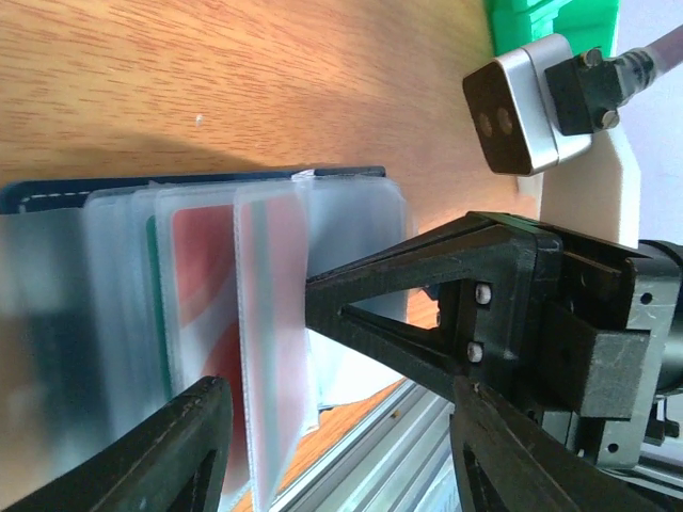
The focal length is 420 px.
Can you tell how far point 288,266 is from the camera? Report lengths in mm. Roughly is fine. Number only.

134

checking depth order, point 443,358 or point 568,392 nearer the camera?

point 568,392

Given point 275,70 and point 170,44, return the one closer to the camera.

point 170,44

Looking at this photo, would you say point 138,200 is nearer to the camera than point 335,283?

yes

